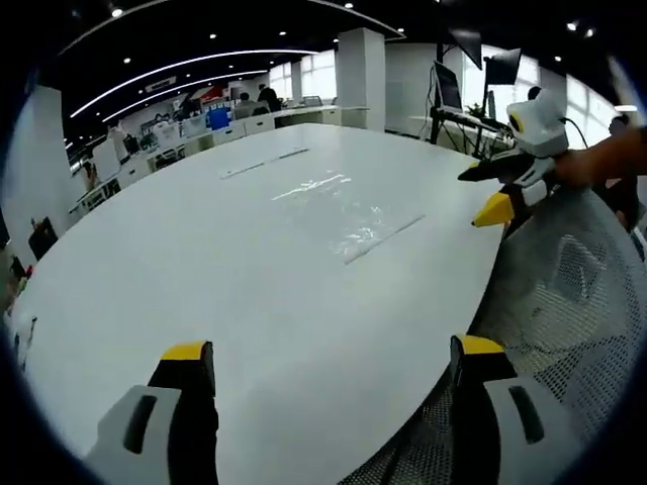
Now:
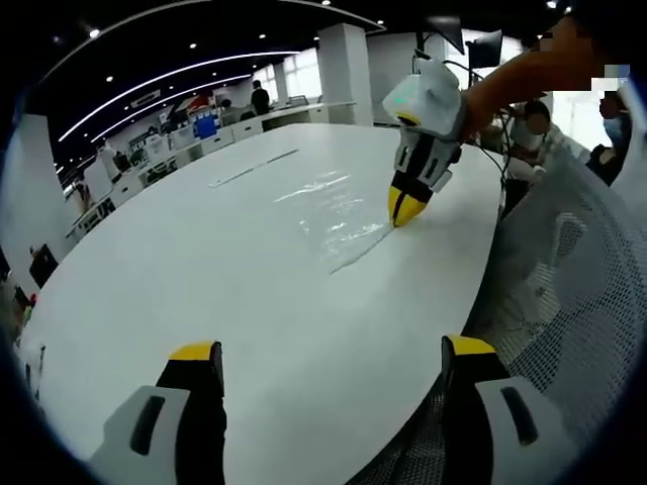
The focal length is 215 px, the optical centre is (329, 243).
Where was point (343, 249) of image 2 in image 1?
[347, 249]
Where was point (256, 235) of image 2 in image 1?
[261, 229]
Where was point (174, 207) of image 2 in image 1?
[180, 194]
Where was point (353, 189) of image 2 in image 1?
[361, 192]
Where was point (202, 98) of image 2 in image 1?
[216, 89]
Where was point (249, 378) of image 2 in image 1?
[241, 370]
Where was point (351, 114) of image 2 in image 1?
[363, 119]
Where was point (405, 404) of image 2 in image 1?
[398, 409]
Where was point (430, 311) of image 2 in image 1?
[429, 318]
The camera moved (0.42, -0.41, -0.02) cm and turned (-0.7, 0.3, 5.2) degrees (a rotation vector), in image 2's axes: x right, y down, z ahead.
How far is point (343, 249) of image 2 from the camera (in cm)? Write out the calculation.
In image 1: (347, 249)
Lens distortion: small
Without the rotation = (347, 249) rotated by (0.7, -0.3, -5.2) degrees = (346, 245)
Shift in y = 245 − 249 = -4 px, too small to triangulate
Estimated depth ≈ 25.8 cm
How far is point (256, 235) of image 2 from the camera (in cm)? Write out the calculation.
In image 1: (261, 229)
Lens distortion: small
Without the rotation = (261, 229) rotated by (0.7, -0.3, -5.2) degrees = (259, 233)
Shift in x = 259 − 256 = 3 px, too small to triangulate
Estimated depth ≈ 30.0 cm
